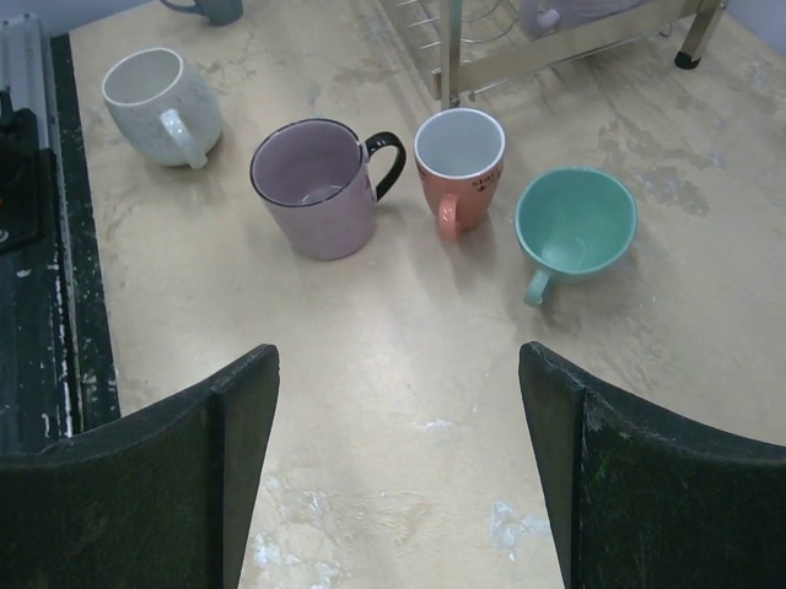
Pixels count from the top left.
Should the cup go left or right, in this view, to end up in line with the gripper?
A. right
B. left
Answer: B. left
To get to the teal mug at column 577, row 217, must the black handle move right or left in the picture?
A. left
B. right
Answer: B. right
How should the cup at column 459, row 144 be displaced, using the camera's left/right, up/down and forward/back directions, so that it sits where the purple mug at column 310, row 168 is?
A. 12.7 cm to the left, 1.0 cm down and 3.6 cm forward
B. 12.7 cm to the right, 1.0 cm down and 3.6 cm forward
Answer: A. 12.7 cm to the left, 1.0 cm down and 3.6 cm forward
